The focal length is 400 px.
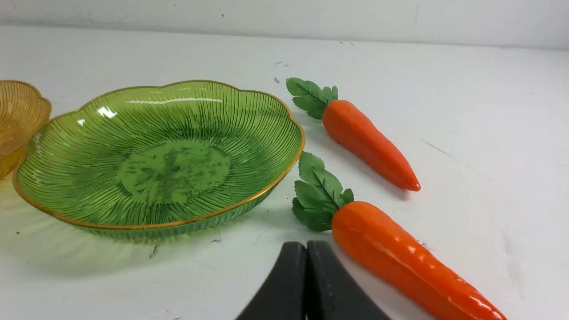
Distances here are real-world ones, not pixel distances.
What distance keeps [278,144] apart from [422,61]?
1.211ft

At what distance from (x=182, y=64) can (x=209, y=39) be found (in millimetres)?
121

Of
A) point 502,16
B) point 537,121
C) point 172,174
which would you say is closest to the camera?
point 172,174

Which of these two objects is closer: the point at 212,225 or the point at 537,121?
the point at 212,225

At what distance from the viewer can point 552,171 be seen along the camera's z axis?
16.22 inches

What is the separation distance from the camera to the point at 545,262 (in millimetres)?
312

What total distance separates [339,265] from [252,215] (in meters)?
0.252

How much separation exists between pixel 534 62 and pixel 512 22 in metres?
0.093

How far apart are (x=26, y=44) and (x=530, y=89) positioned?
80.9 cm

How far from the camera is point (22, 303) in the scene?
0.272 metres

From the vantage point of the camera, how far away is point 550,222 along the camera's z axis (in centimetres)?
34.9

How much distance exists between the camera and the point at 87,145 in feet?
1.322

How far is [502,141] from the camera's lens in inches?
17.98

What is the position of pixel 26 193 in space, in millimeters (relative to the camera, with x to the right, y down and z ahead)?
(-203, 20, 308)

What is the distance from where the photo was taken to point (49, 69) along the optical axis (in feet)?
1.982

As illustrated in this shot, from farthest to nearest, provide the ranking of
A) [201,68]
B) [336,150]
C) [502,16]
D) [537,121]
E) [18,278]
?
1. [502,16]
2. [201,68]
3. [537,121]
4. [336,150]
5. [18,278]

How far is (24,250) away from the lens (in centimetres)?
31.0

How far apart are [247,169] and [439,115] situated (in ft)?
0.856

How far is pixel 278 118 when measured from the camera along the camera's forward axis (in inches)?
16.67

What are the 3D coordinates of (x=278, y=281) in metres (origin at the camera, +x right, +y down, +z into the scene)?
(-0.003, 0.026, 0.091)

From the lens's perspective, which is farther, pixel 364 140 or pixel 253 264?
pixel 364 140

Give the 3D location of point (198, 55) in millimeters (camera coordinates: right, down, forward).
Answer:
(-156, -185, 666)

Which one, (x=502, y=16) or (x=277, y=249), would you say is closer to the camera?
(x=277, y=249)
